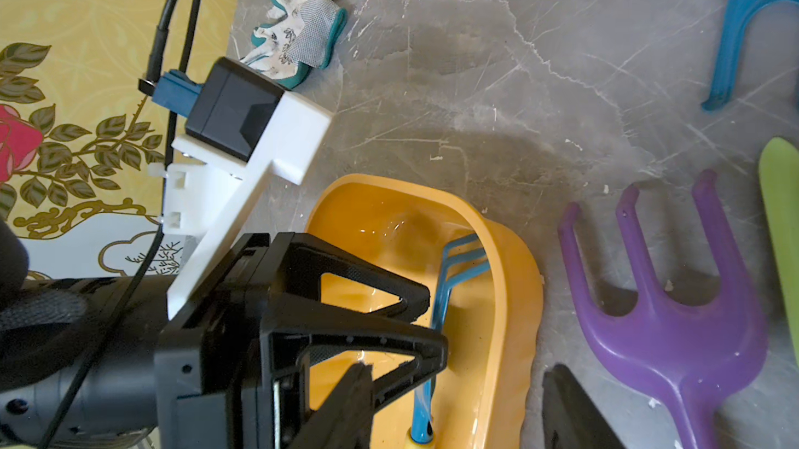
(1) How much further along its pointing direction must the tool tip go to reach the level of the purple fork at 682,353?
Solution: 4.2 cm
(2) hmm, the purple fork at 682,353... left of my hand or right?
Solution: right
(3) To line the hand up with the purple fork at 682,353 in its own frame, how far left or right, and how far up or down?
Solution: 9.5 cm right, 4.0 cm down
